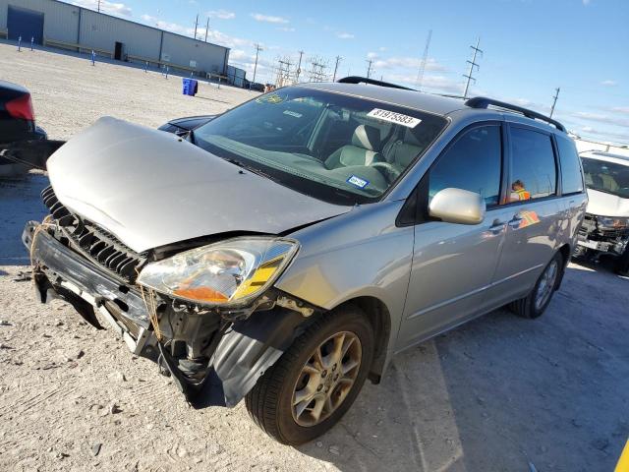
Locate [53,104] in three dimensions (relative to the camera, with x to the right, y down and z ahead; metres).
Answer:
(-6.10, -3.07, 11.91)

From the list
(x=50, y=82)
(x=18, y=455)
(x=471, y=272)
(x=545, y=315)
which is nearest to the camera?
(x=18, y=455)

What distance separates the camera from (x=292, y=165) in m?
3.06

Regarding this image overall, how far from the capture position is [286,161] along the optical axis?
10.2ft

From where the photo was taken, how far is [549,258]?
16.2 ft

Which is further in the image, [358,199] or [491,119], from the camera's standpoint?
[491,119]

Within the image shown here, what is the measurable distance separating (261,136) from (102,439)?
2071 mm

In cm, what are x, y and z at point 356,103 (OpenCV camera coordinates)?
(29, -91, 352)

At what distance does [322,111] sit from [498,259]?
1.69 meters

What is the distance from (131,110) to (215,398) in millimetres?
13616

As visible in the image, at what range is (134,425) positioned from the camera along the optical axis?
2574mm

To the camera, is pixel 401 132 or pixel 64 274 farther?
pixel 401 132

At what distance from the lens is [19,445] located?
2303 millimetres

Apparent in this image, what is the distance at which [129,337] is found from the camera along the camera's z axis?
7.74 feet

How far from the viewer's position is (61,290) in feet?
8.86

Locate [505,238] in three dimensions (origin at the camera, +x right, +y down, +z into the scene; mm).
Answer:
(1410, 18, 3756)

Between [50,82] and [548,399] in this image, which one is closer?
[548,399]

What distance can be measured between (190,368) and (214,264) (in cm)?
49

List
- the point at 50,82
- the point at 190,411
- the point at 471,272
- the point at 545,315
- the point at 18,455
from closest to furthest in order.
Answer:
the point at 18,455 → the point at 190,411 → the point at 471,272 → the point at 545,315 → the point at 50,82

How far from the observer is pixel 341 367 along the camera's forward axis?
107 inches

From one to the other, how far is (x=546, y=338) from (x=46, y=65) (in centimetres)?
2811

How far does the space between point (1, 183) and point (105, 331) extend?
356cm

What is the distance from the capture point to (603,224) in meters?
7.95
